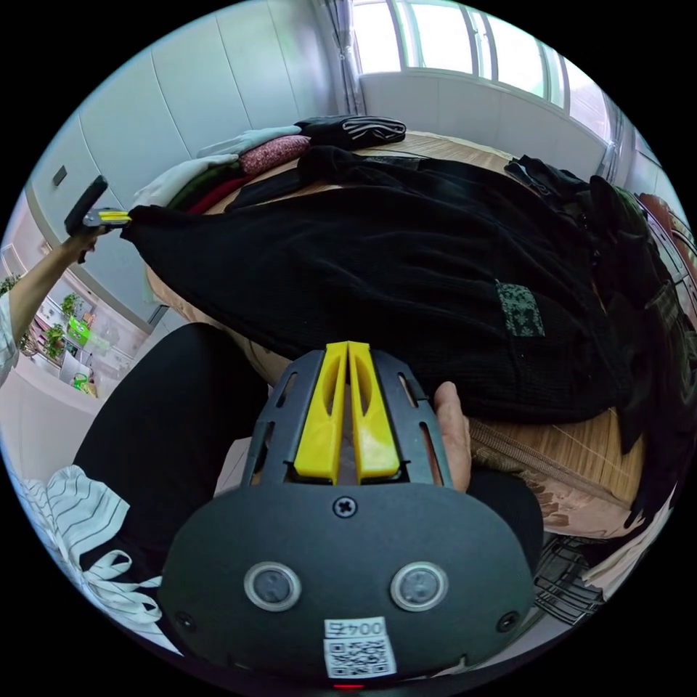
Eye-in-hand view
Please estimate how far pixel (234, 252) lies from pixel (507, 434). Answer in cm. 51.1 cm.
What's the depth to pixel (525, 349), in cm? 18.1 cm.
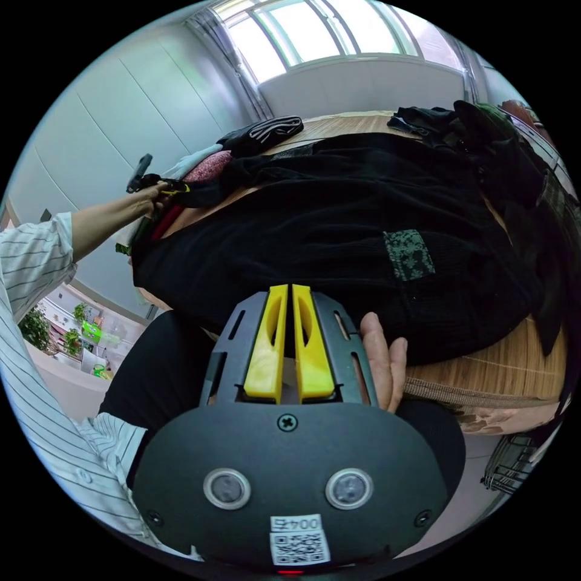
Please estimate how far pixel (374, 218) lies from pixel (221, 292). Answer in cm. 29.8 cm.
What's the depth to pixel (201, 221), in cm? 48.3 cm.
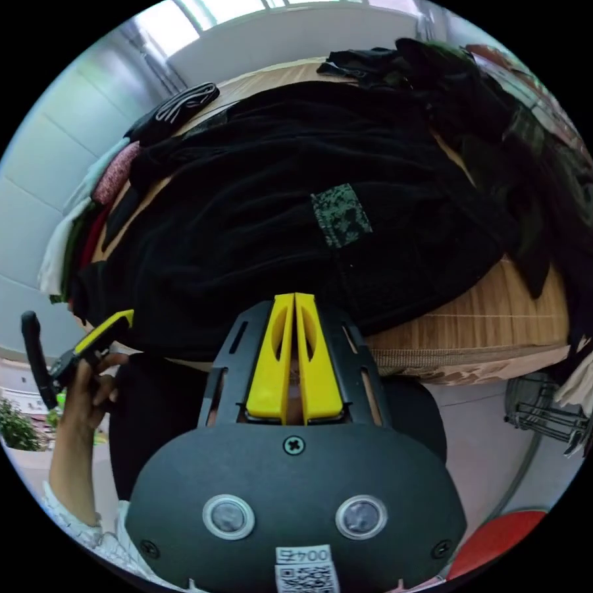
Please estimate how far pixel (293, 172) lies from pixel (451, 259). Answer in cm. 24.4 cm.
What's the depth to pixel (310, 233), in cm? 21.1 cm.
